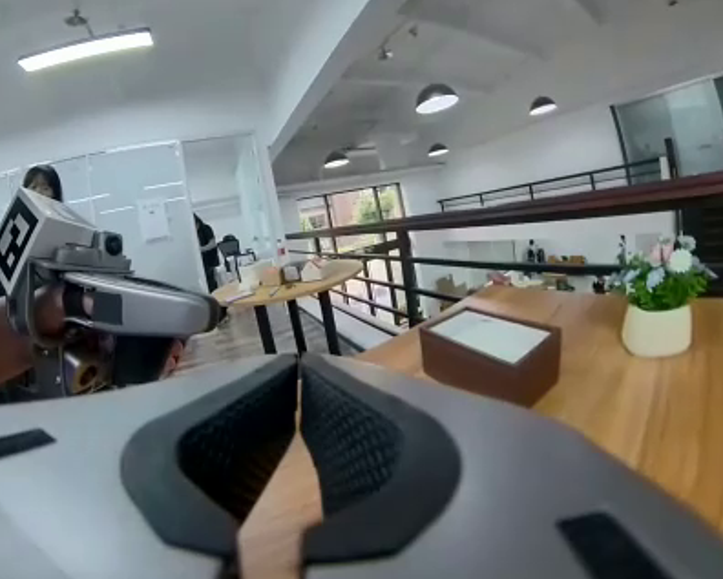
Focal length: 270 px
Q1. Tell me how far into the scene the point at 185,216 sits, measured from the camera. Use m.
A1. 2.721 m

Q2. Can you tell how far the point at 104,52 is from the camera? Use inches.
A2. 42.1 in

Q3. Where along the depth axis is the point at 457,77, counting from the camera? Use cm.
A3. 456.5 cm

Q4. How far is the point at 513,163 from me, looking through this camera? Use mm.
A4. 6191 mm

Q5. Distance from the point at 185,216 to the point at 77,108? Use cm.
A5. 202.5 cm

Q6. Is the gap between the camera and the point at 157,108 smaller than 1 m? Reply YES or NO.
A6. NO

